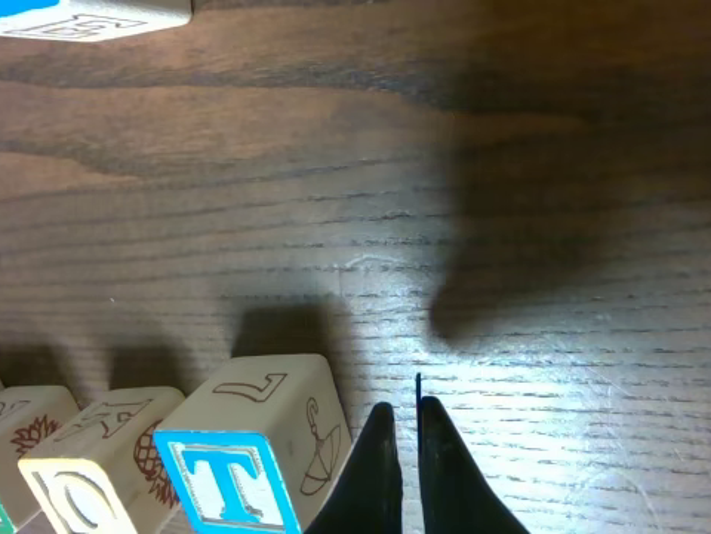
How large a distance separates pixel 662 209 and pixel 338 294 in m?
0.07

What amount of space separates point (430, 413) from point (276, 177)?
61 mm

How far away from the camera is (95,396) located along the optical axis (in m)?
0.16

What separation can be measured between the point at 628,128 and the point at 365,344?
0.238ft

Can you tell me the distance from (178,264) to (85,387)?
2.55 inches

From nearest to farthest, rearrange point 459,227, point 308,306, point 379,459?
1. point 379,459
2. point 459,227
3. point 308,306

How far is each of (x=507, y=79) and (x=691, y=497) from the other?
99mm

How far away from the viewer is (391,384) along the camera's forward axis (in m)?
0.12

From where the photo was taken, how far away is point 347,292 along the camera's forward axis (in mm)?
113

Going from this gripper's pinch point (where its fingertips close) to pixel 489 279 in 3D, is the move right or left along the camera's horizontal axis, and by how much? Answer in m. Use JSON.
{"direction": "right", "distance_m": 0.021}

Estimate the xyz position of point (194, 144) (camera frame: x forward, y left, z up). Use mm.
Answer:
(113, 37, 28)

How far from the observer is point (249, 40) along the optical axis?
10.0cm

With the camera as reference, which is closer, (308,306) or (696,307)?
(696,307)

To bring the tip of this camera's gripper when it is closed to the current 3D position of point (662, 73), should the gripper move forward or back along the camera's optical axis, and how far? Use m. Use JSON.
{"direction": "back", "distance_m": 0.018}

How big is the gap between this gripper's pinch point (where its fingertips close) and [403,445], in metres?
0.03

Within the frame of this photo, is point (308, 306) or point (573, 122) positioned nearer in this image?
point (573, 122)

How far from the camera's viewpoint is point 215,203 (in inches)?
4.62

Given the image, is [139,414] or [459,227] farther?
[139,414]

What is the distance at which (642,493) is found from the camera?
4.13 inches

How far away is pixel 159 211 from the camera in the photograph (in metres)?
0.12

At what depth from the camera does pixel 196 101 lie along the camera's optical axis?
10.9cm

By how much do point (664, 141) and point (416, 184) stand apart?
4.6 cm

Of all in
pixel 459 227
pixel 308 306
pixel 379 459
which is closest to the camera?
pixel 379 459

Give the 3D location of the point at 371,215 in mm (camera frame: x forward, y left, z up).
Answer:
(104, -4, 11)

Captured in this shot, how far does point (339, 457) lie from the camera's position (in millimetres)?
121

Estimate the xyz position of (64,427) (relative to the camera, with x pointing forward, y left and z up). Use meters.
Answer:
(0.138, 0.079, -0.044)

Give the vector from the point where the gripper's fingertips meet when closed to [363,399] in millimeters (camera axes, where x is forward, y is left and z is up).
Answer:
(28, 5, 1)
